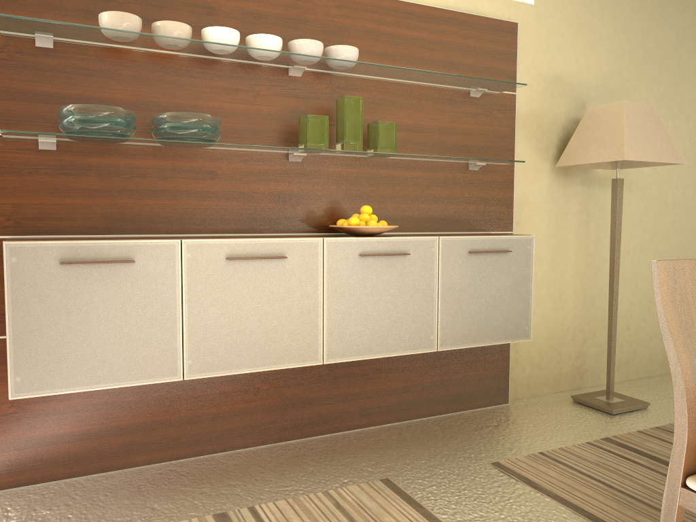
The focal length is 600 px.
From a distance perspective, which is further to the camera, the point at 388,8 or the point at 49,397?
the point at 388,8

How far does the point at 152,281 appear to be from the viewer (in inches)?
92.4

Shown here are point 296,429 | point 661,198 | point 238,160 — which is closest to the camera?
point 238,160

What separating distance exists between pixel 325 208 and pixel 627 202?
2.25m

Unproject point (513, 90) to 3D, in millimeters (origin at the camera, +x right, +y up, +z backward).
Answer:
(964, 995, -3509)

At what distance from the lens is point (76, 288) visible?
2.23m

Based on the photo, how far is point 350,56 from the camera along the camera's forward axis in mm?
2802

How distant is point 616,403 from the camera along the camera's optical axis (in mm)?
3571

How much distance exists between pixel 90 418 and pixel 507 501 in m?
1.78

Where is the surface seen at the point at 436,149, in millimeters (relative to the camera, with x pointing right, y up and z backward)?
(482, 608, -3299)

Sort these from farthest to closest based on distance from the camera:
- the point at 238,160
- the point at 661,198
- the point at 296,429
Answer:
the point at 661,198
the point at 296,429
the point at 238,160

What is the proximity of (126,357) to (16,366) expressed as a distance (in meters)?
0.37

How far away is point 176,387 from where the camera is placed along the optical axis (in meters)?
2.76

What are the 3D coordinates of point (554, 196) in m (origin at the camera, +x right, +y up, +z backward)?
(1.29, 0.41, -3.76)

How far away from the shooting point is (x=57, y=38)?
2.41 m

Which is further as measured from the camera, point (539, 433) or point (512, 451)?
point (539, 433)

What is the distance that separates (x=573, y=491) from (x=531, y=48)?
249 centimetres

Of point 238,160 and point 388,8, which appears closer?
point 238,160

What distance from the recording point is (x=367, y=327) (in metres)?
2.79

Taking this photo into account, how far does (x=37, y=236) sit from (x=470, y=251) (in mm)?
1965

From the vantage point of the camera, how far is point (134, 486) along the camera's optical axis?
2.52 m

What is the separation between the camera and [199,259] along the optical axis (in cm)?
242

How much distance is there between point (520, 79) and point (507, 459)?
2.17m
